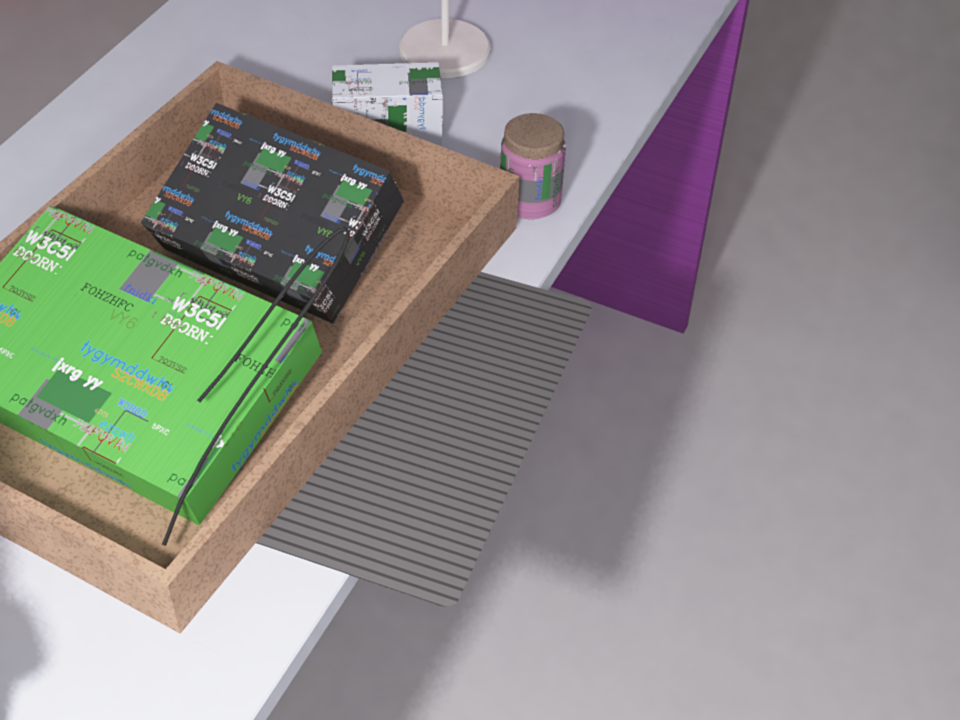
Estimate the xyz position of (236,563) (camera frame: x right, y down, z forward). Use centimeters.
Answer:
(-21.6, 18.0, 124.2)

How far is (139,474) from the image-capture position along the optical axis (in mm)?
1241

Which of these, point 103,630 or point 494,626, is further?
point 494,626

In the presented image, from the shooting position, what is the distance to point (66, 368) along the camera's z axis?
1.308m

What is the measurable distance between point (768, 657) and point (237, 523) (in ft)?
3.359

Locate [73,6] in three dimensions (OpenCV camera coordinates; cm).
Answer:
(-87.8, -76.3, 302.6)

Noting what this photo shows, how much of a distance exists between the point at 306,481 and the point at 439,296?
0.246 metres

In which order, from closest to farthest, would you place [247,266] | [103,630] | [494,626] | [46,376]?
[103,630]
[46,376]
[247,266]
[494,626]

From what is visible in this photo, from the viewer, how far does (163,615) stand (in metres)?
1.189

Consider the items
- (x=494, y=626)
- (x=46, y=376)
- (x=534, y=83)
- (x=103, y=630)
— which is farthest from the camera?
(x=494, y=626)

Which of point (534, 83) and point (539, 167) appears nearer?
point (539, 167)

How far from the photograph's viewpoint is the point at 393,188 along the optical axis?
1.446 m

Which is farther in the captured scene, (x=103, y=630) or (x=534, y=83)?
(x=534, y=83)

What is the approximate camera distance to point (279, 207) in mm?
1431

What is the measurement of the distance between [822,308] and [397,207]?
3.936ft

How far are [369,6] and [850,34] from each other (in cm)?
153.0

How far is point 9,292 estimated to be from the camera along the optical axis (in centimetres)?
136.0

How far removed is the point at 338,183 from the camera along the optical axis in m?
1.429

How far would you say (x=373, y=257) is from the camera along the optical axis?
1.513 meters

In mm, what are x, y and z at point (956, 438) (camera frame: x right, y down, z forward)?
(769, 127, 2261)

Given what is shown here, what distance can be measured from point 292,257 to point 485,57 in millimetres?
481

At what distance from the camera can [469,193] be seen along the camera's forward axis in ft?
5.050

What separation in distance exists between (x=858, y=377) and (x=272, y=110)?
3.874 ft
